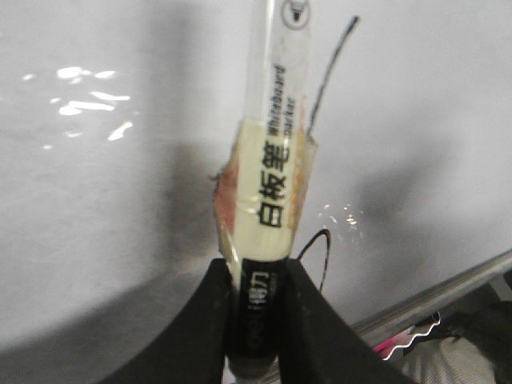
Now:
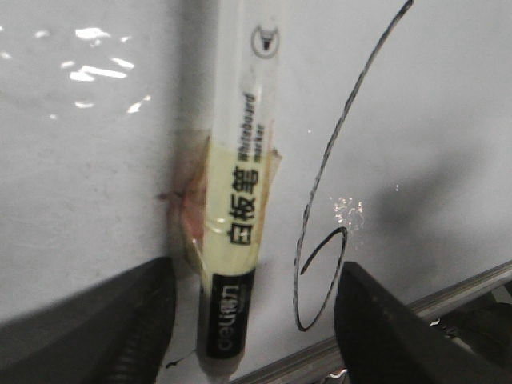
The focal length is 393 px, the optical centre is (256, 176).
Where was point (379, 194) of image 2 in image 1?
[357, 195]
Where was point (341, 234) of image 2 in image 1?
[324, 235]
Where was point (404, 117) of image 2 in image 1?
[370, 121]
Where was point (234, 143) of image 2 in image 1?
moved
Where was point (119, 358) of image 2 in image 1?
on the gripper
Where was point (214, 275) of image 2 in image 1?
moved
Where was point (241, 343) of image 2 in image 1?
moved
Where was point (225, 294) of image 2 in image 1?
moved
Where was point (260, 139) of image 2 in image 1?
moved
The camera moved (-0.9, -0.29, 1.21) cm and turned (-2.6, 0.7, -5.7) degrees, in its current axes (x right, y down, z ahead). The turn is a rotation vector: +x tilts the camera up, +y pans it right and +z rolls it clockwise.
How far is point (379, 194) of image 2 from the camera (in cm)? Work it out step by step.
Same point in image 1: (357, 195)
Lens distortion: small
Without the rotation = (357, 195) rotated by (2.6, -0.7, 5.7) degrees = (350, 187)
Disparity in x = 350 - 379 = -29 px
Pixels from centre = 350 - 256 = 94 px
Depth = (focal length * move right - pixels from centre * move ahead) / disparity = (393 * (-0.9) - 94 * 1.21) / (-29) = (-353.7 - 113.74) / (-29) = -467.44 / (-29) = 16.1 cm
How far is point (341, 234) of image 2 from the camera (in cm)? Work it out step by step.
Same point in image 1: (324, 235)
Lens distortion: small
Without the rotation = (324, 235) rotated by (2.6, -0.7, 5.7) degrees = (313, 223)
Disparity in x = 313 - 341 = -28 px
Pixels from centre = 313 - 256 = 57 px
Depth = (focal length * move right - pixels from centre * move ahead) / disparity = (393 * (-0.9) - 57 * 1.21) / (-28) = (-353.7 - 68.97) / (-28) = -422.67 / (-28) = 15.1 cm
